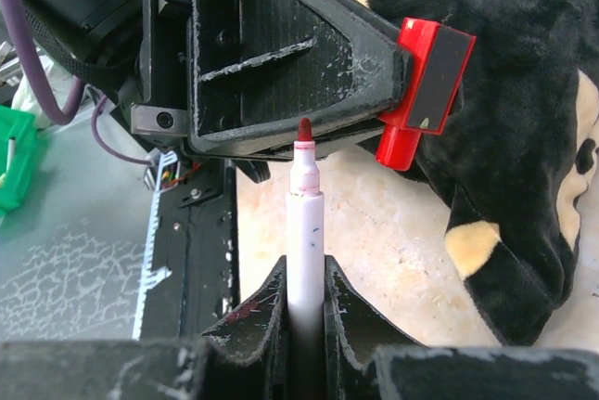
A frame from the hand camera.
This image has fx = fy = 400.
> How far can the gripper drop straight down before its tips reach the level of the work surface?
21.8 cm
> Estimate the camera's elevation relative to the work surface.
34.1 cm
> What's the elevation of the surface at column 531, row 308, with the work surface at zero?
3.7 cm
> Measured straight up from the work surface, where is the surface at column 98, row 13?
28.7 cm
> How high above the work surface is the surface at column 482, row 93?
13.9 cm
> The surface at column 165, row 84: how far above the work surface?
27.5 cm
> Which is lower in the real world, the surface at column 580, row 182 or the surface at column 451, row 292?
the surface at column 451, row 292
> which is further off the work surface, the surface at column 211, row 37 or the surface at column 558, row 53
the surface at column 211, row 37
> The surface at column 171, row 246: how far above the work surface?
0.0 cm
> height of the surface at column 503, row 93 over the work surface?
14.0 cm
